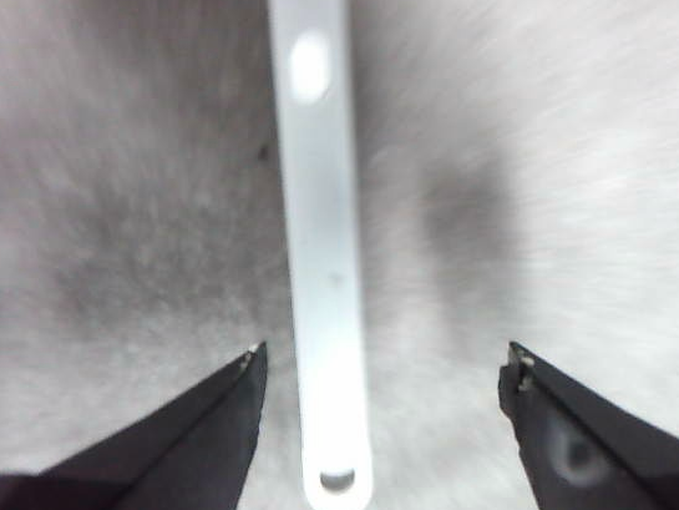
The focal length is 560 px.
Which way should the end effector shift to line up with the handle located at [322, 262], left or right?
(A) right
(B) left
B

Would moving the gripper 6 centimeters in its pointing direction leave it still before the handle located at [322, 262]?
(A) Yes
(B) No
B

